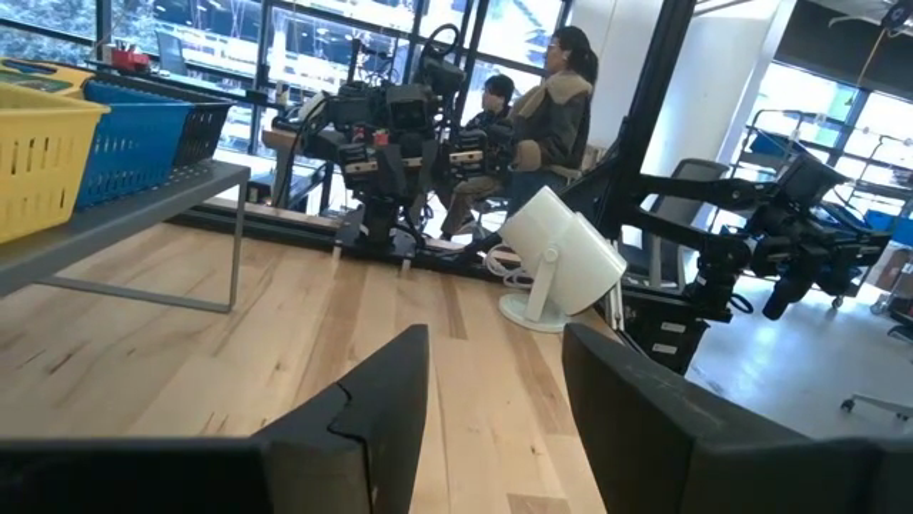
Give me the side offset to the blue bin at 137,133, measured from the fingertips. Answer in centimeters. About 19.8 centimeters to the left, I think.
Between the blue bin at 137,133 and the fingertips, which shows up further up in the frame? The blue bin at 137,133 is further up in the frame.
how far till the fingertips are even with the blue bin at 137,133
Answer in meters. I'd say 0.178 meters.
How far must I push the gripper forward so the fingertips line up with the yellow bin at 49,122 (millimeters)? It's 94 millimeters.
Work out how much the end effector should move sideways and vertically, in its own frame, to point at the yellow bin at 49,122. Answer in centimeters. Move 17.4 centimeters to the left and 4.5 centimeters up.
